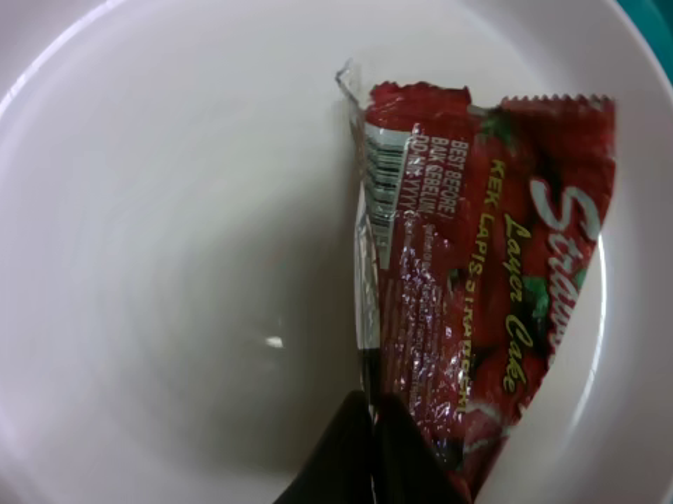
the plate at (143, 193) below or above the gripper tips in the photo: above
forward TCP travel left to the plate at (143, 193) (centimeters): 3.5
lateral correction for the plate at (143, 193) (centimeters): 5.6 left
